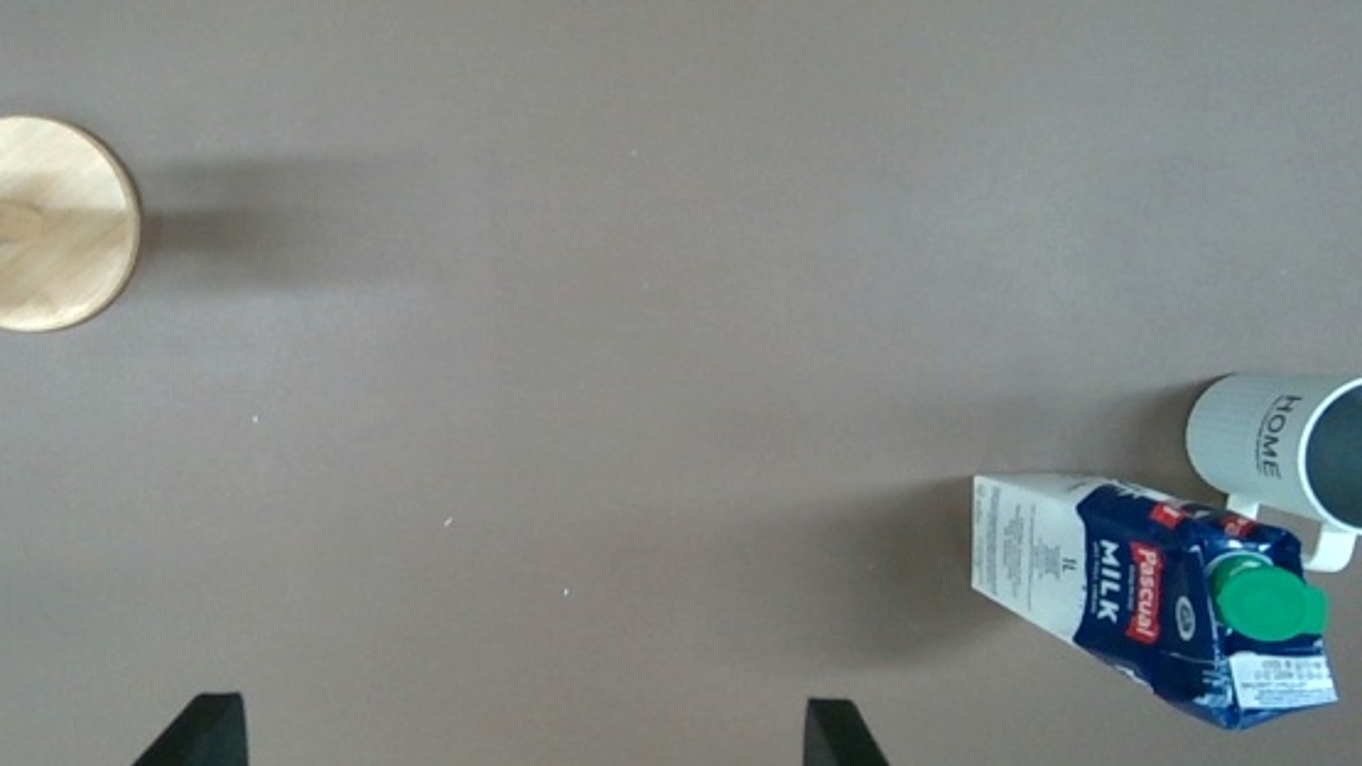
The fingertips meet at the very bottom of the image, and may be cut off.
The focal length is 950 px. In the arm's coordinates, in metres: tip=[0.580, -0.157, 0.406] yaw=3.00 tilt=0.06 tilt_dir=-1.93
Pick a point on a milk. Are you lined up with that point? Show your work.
Milk: at (1154, 595)
Going straight down, the gripper lands at: (559, 482)
Offset right in the image: about 0.265 m
Offset up in the image: about -0.036 m
Image right, in the arm's axes = (cos(yaw), sin(yaw)) = (cos(3.00), sin(3.00)) = (-0.990, 0.141)
Image up, in the arm's axes = (-sin(yaw), cos(yaw)) = (-0.141, -0.990)
Move = offset right * image right + offset up * image up = 0.265 * (-0.990, 0.141) + (-0.036) * (-0.141, -0.990) = (-0.257, 0.073) m
Target = tip + move = (0.580, -0.157) + (-0.257, 0.073) = (0.323, -0.084) m
Distance to move = sqrt((-0.257)^2 + 0.073^2) = 0.267 m
Lined up (within 0.02 m)? 0.267 >= 0.02, so no
